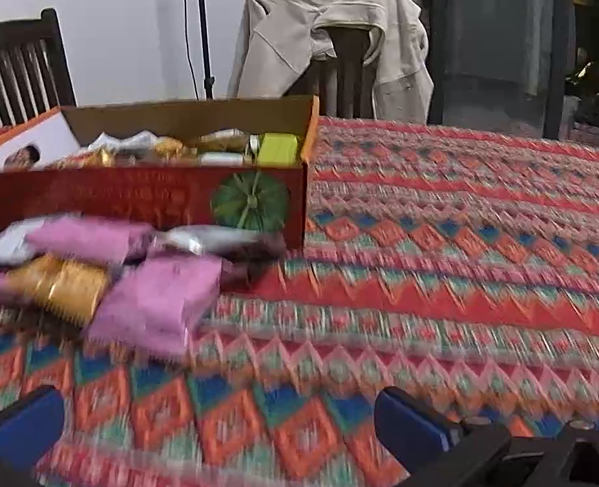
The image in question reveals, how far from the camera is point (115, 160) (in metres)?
0.49

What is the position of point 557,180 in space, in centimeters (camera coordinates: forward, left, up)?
(51.5, -31.2, 7.8)

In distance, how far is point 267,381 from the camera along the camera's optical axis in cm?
24.1

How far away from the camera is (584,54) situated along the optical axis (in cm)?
296.1

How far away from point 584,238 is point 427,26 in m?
1.79

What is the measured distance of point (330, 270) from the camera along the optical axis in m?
0.34

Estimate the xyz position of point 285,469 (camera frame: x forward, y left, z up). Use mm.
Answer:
(193, 4, -98)

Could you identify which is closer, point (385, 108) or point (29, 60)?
point (29, 60)

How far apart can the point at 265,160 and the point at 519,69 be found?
2377 mm

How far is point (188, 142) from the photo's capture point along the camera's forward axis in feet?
1.79

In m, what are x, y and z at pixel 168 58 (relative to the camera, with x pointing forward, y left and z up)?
(1.939, 0.548, 0.819)

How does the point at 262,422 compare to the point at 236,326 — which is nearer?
the point at 262,422

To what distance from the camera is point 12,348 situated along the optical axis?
25.1 centimetres

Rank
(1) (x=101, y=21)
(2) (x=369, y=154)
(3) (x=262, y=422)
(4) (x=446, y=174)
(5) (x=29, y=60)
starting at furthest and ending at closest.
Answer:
1. (1) (x=101, y=21)
2. (5) (x=29, y=60)
3. (2) (x=369, y=154)
4. (4) (x=446, y=174)
5. (3) (x=262, y=422)

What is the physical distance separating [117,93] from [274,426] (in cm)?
165.0

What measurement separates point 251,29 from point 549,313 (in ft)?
3.91

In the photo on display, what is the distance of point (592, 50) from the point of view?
293.6 centimetres

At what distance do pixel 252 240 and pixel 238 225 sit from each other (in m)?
0.04

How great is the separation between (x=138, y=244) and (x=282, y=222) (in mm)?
106

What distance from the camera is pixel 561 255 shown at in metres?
0.36

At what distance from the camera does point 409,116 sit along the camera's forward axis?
126.9 cm

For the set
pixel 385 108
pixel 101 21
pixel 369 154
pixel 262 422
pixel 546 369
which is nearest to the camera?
pixel 262 422

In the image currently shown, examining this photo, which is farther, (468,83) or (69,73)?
(468,83)
